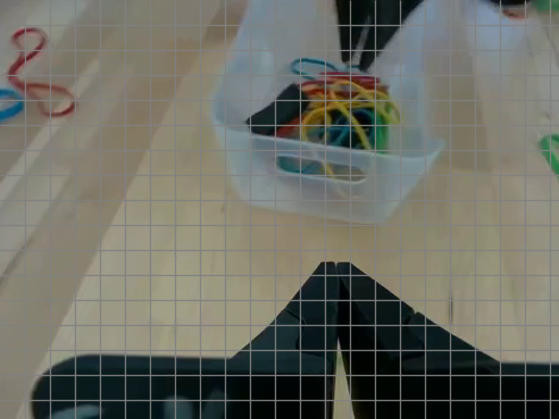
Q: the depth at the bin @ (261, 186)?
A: 25.8 centimeters
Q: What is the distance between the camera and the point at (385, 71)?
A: 37.7 centimeters
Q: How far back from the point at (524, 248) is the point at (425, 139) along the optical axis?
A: 5.9 centimeters
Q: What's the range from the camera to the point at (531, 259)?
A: 26.2 centimeters
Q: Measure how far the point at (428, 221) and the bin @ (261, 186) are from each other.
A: 12.7 centimeters
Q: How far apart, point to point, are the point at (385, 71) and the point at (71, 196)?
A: 30.7 centimeters
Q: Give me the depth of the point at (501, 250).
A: 26.5 centimeters
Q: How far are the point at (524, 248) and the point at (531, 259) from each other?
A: 0.9 centimeters
